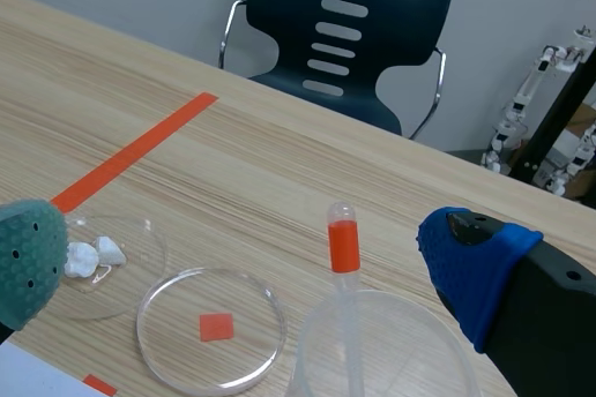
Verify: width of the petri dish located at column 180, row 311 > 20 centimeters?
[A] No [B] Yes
[A]
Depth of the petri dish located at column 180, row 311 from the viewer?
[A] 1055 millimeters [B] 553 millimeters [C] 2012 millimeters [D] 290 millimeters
[D]
